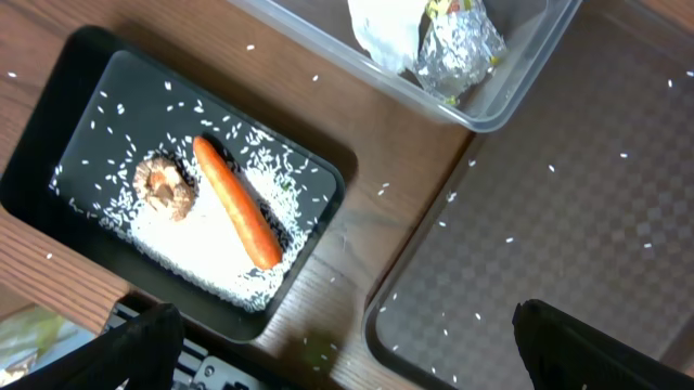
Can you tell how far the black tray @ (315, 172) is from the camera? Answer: roughly 340 millimetres
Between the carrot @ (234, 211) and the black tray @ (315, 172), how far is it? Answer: roughly 84 millimetres
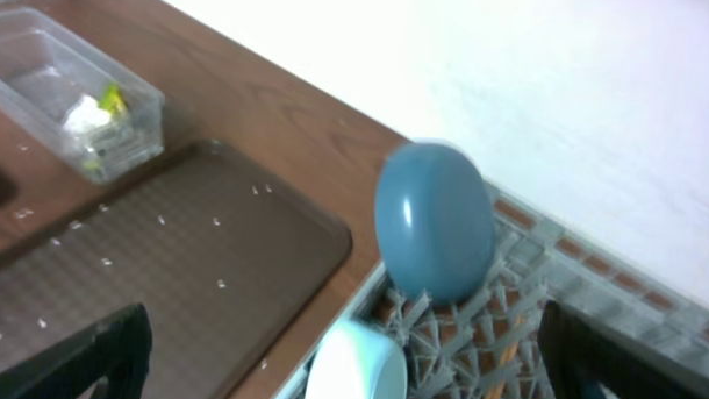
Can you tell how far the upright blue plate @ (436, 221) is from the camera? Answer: roughly 396 millimetres
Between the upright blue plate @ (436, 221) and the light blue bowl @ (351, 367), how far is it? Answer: roughly 169 millimetres
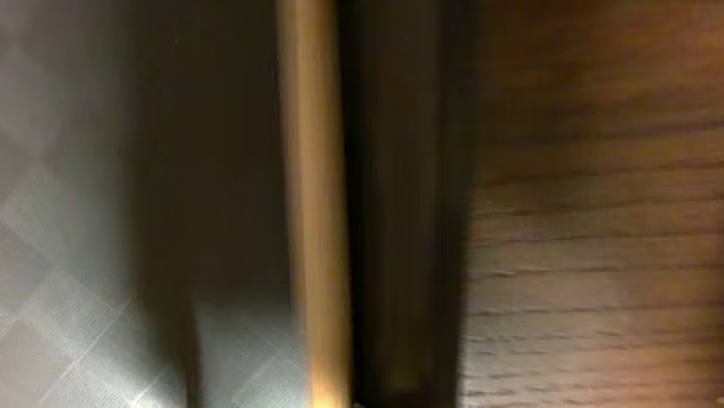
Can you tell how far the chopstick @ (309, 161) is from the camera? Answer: roughly 79 millimetres
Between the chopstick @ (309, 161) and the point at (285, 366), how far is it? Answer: roughly 35 millimetres
